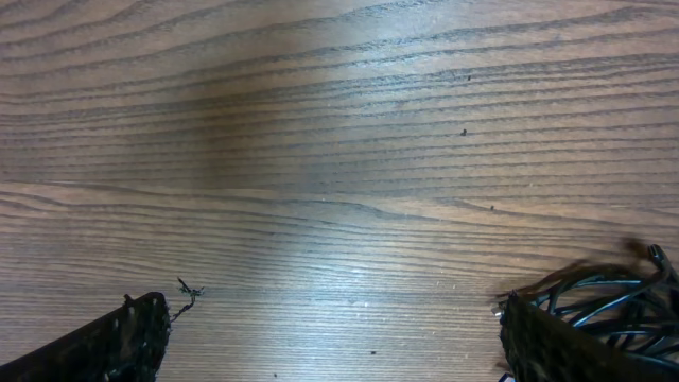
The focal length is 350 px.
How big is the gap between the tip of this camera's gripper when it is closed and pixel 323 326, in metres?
0.173

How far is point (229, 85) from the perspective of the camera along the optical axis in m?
0.192

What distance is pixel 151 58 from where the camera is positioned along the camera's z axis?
18.5 cm

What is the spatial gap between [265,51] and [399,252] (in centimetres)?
15.1

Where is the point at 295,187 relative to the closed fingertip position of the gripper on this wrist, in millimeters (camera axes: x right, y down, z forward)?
(-27, -36, 120)

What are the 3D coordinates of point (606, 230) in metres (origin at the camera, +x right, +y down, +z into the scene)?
(0.187, 0.028, 0.240)

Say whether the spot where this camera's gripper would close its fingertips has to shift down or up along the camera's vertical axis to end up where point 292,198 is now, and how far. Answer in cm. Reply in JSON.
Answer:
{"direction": "up", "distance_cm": 2.9}

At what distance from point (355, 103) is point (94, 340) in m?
0.165

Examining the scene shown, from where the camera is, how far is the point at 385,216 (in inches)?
8.90

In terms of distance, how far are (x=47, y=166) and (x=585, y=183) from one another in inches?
13.24

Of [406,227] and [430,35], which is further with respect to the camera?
[406,227]

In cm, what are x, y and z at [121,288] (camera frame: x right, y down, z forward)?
(-15.0, 6.6, 23.4)

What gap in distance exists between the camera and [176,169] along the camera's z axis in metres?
0.207

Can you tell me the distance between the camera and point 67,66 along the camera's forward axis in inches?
7.25

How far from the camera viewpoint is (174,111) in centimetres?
19.6

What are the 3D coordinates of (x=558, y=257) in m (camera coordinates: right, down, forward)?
(0.156, 0.047, 0.245)

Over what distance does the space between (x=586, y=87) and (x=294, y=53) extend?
17.3 cm

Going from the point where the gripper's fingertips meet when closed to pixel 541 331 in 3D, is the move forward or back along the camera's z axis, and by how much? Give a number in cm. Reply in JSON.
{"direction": "back", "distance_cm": 1.7}

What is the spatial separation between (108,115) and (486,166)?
8.93 inches

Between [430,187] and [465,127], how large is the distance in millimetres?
42

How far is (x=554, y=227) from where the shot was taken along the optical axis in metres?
0.236

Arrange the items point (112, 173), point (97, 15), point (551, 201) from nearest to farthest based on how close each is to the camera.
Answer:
point (97, 15) < point (112, 173) < point (551, 201)

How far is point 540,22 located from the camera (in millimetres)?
190

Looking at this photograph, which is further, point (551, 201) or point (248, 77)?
point (551, 201)

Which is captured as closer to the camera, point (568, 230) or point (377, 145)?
point (377, 145)

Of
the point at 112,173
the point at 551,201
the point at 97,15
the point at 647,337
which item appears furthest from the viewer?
the point at 647,337

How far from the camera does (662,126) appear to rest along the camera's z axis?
8.47 inches
